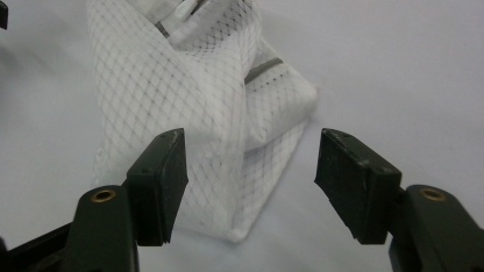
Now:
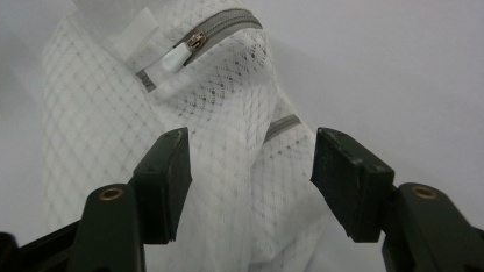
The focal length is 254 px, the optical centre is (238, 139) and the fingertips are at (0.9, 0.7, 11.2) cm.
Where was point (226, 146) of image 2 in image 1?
[226, 81]
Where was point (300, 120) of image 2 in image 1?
[283, 61]
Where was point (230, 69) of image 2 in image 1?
[227, 15]
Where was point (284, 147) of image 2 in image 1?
[271, 79]
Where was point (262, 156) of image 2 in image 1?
[254, 87]
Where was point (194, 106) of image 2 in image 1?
[200, 48]
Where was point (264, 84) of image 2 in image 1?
[252, 23]
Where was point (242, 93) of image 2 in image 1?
[236, 36]
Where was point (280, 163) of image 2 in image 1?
[269, 92]
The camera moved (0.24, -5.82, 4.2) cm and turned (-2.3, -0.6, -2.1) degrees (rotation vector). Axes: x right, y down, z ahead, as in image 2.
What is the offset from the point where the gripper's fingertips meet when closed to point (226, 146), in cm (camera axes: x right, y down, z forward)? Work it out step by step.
Same point in image 1: (226, 81)
Lens distortion: small
Without the rotation = (226, 81) rotated by (2.3, 0.6, 2.1) degrees = (231, 70)
Shift in y = 70 - 146 = -76 px
Pixels from centre = 70 - 139 = -69 px
Depth = (focal length * move down - pixels from centre * move ahead) / shift = (254 * (-5.82) - (-69) * 4.2) / (-76) = (-1478.28 - (-289.8)) / (-76) = -1188.48 / (-76) = 15.6 cm
Right of the camera = (x - centre x) * depth / focal length = (226 - 238) * 15.6 / 254 = -0.7 cm
Down from the camera = (y - centre y) * depth / focal length = (146 - 139) * 15.6 / 254 = 0.4 cm
From the fingertips = (right, down, depth) - fingertips = (-0.7, 0.4, 15.6) - (0.9, 0.7, 11.2) = (-1.6, -0.3, 4.4) cm
Between the fingers? no
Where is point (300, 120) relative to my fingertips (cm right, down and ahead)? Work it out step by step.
Same point in image 1: (283, 61)
Lens distortion: small
Without the rotation = (283, 61) rotated by (2.3, 0.6, 2.1) degrees = (289, 51)
Shift in y = 51 - 120 = -69 px
Pixels from centre = 51 - 139 = -88 px
Depth = (focal length * move down - pixels from centre * move ahead) / shift = (254 * (-5.82) - (-88) * 4.2) / (-69) = (-1478.28 - (-369.6)) / (-69) = -1108.68 / (-69) = 16.1 cm
Right of the camera = (x - centre x) * depth / focal length = (300 - 238) * 16.1 / 254 = 3.9 cm
Down from the camera = (y - centre y) * depth / focal length = (120 - 139) * 16.1 / 254 = -1.2 cm
From the fingertips = (right, down, depth) - fingertips = (3.9, -1.2, 16.1) - (0.9, 0.7, 11.2) = (3.0, -1.9, 4.9) cm
Between the fingers? no
